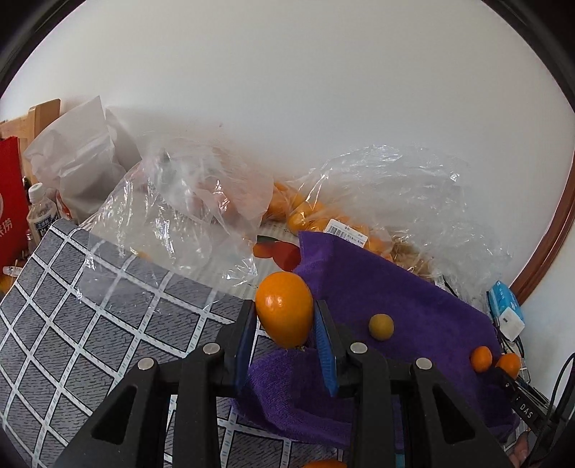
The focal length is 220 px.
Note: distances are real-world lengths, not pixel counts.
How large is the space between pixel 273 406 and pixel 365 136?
1.182 feet

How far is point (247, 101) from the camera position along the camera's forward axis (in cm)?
29.5

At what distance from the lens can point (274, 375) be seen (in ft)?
0.38

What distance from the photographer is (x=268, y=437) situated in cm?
10.9

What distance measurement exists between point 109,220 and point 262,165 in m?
0.26

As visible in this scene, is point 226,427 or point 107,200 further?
point 107,200

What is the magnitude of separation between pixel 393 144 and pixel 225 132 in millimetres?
279

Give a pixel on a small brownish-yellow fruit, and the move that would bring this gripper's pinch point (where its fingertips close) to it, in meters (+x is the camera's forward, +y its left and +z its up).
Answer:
(381, 327), offset (0.057, -0.094, -0.038)

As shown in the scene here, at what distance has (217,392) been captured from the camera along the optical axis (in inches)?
2.52

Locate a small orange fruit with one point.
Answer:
(481,358)

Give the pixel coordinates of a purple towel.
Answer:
(413, 309)

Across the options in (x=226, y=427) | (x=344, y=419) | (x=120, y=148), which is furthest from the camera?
(x=120, y=148)

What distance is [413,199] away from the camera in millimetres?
303

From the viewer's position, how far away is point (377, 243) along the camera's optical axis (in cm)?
28.4

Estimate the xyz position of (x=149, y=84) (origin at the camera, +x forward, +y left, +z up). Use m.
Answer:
(0.278, 0.261, 0.323)

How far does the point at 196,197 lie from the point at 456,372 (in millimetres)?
368

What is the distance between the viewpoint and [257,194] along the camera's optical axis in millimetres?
246

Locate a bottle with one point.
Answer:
[41, 212]

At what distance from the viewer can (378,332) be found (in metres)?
0.19

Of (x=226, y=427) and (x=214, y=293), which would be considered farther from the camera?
(x=214, y=293)

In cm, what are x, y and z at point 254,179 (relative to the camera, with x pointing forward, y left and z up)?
(26.5, 3.6, 8.8)
